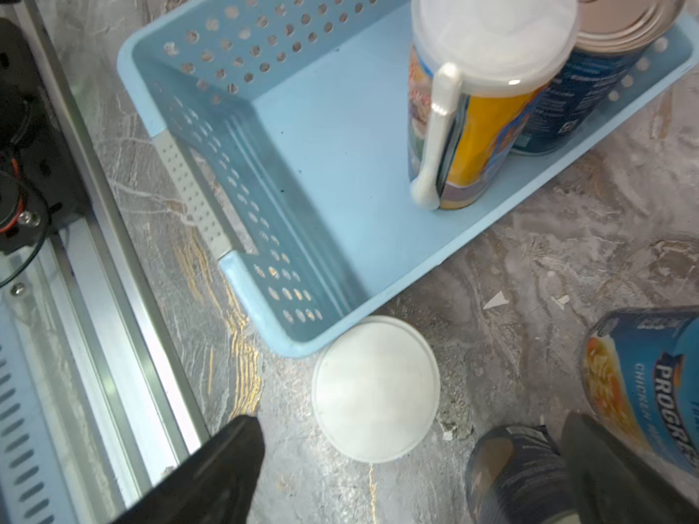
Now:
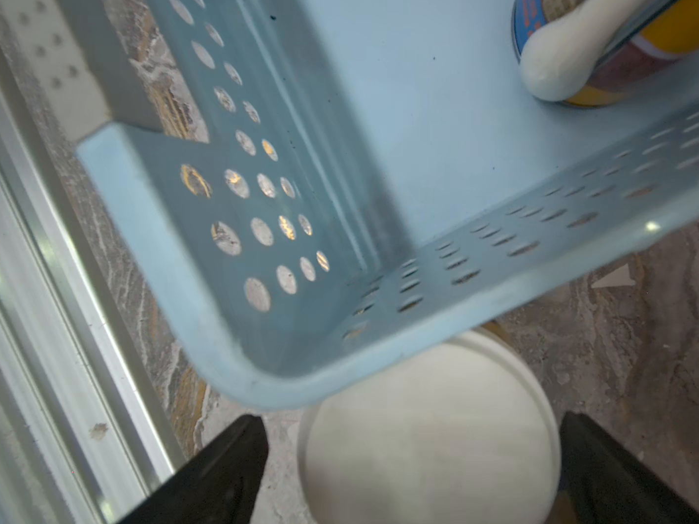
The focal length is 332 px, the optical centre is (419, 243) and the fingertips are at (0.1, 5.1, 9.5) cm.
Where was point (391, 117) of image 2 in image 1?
[351, 231]
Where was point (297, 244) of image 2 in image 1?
[304, 302]
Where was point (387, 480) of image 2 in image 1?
[357, 393]
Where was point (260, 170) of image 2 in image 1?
[283, 267]
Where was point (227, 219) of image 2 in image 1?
[273, 287]
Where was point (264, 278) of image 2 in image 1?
[289, 311]
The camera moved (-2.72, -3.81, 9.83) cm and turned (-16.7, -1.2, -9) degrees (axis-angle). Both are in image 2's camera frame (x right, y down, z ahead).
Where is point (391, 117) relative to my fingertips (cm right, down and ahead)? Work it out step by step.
Match in image 1: (351, 231)
Lens distortion: small
With the camera's turn undone = (351, 231) rotated by (16.7, 1.2, 9) degrees = (365, 120)
Shift in x = 365 - 391 = -26 px
Pixels from centre = 365 - 419 = -54 px
Depth = (focal length × move right - pixels from centre × move ahead) / shift = (332 × (-2.72) - (-54) × 9.83) / (-26) = (-903.04 - (-530.82)) / (-26) = -372.22 / (-26) = 14.3 cm
Right of the camera ≈ -1.2 cm
Down from the camera ≈ -5.1 cm
Offset = (right, down, depth) - fingertips = (-1.2, -5.1, 14.3) - (0.1, 5.1, 9.5) = (-1.3, -10.2, 4.8) cm
Is that point where the fingertips would close? no
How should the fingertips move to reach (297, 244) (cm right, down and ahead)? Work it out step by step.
Match in image 1: (304, 302)
Lens distortion: small, but non-square pixels can throw off triangulation
Depth ≈ 10.8 cm
Right of the camera = (x - centre x) × depth / focal length = (297 - 419) × 10.8 / 332 = -4.0 cm
Down from the camera = (y - centre y) × depth / focal length = (244 - 243) × 10.8 / 332 = 0.0 cm
Offset = (right, down, depth) - fingertips = (-4.0, 0.0, 10.8) - (0.1, 5.1, 9.5) = (-4.1, -5.1, 1.3) cm
Is that point where the fingertips would close? no
